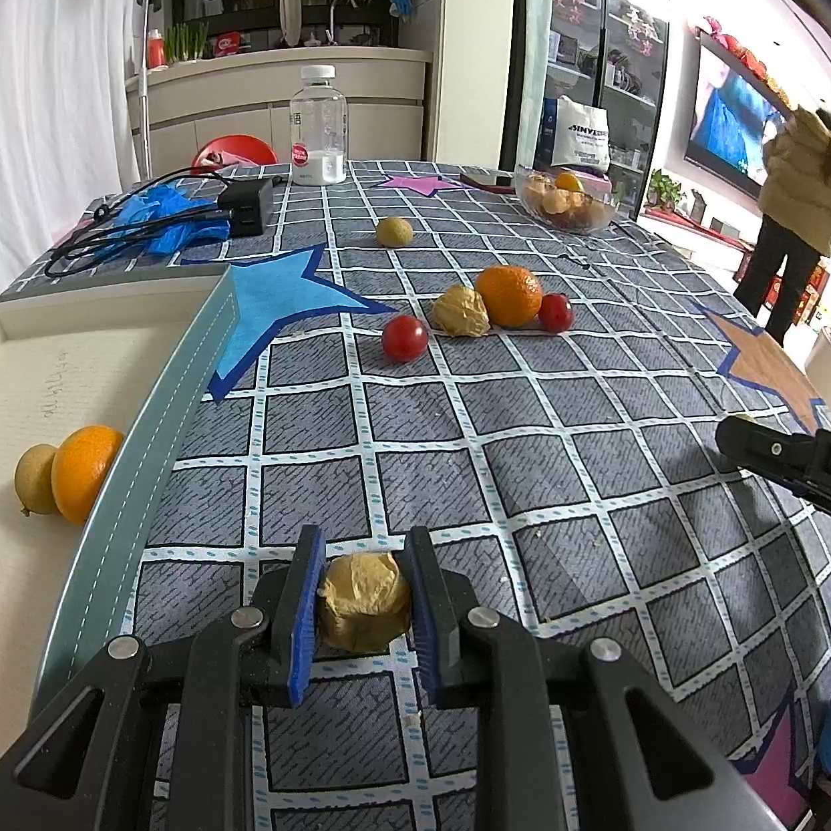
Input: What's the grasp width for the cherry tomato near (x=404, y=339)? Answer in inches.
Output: approximately 0.8 in
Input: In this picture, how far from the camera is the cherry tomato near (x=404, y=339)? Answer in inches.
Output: approximately 7.2 in
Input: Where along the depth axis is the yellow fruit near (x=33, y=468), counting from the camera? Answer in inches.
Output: approximately 4.4 in
